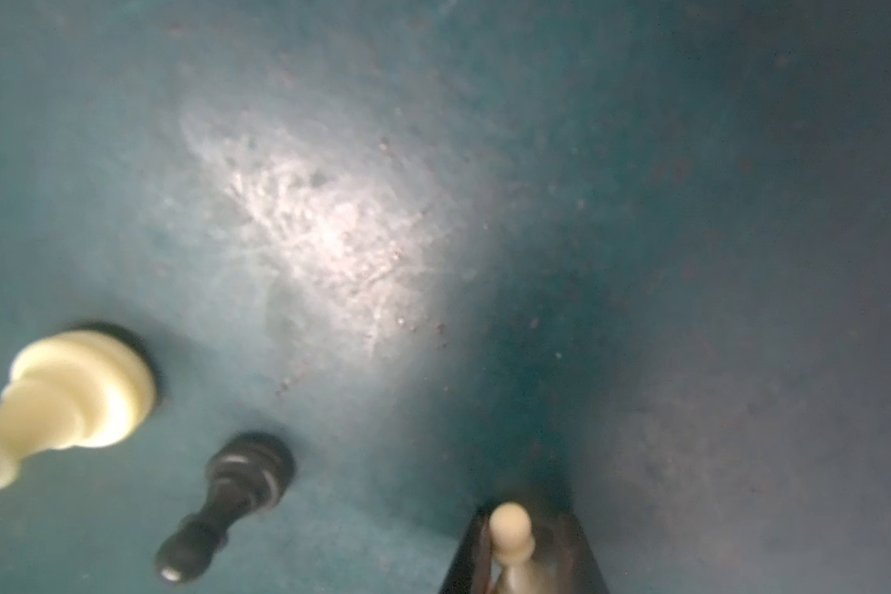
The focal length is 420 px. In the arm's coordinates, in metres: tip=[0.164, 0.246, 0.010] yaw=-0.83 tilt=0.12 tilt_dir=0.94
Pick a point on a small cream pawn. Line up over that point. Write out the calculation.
Small cream pawn: pixel (514, 592)
Going straight down, the gripper lands at: (511, 545)
Error right in the image ≈ 0.000 m
Error up in the image ≈ -0.010 m
Image right, in the arm's axes = (cos(yaw), sin(yaw)) = (cos(-0.83), sin(-0.83)) = (0.675, -0.738)
Image up, in the arm's axes = (-sin(yaw), cos(yaw)) = (0.738, 0.675)
Move = error right × image right + error up × image up = 0.000 × (0.675, -0.738) + (-0.010) × (0.738, 0.675) = (-0.007, -0.007) m
Goal = tip + move = (0.164, 0.246) + (-0.007, -0.007) = (0.157, 0.239) m
Length of the move = √((-0.007)² + (-0.007)²) = 0.010 m
Lined up before the move (within 0.02 m)? 0.010 < 0.02, so yes
